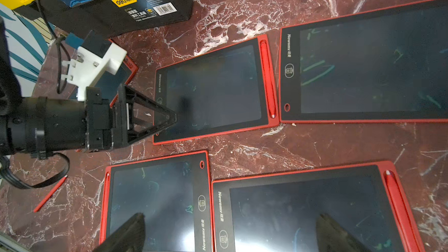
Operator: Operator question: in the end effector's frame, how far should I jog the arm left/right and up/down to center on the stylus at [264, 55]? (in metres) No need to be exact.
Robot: right 0.05 m, then up 0.06 m
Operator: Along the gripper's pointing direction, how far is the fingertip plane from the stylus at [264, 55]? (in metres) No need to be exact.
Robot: roughly 0.23 m
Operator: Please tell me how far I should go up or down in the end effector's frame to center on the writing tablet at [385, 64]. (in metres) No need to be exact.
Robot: up 0.05 m
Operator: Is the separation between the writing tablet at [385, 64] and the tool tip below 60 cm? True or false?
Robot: true
